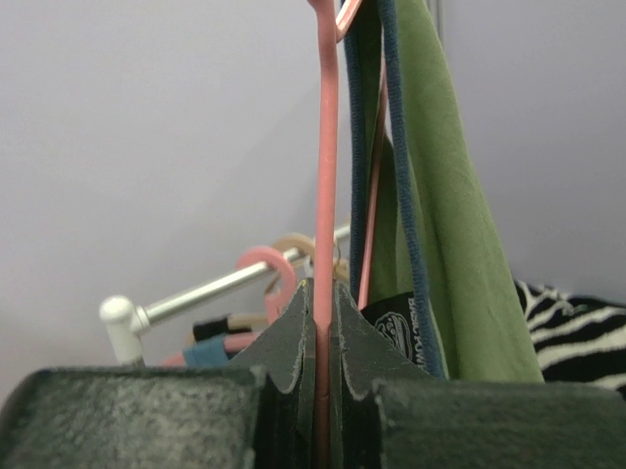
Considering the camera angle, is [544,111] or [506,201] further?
[506,201]

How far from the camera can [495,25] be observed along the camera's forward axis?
2.780 feet

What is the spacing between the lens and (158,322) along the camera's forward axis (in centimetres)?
42.3

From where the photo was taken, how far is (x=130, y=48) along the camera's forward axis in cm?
64.0

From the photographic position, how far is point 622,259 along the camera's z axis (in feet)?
2.656

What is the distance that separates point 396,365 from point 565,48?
2.947ft

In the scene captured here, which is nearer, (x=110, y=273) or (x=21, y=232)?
(x=21, y=232)

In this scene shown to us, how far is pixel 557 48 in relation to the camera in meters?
0.774

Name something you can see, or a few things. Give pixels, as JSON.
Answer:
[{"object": "pink hanger", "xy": [325, 195]}]

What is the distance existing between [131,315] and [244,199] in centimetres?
41.1

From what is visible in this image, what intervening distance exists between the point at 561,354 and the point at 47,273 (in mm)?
891

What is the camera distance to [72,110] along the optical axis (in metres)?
0.617

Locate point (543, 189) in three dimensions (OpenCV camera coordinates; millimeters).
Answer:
(493, -95, 887)

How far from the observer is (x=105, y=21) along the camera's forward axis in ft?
2.019

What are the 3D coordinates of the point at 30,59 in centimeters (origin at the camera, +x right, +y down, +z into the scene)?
(-37.9, -23.5, 57.7)

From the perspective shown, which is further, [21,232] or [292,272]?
[21,232]

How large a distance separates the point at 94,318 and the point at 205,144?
34.0 cm

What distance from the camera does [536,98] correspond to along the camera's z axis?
0.833 m
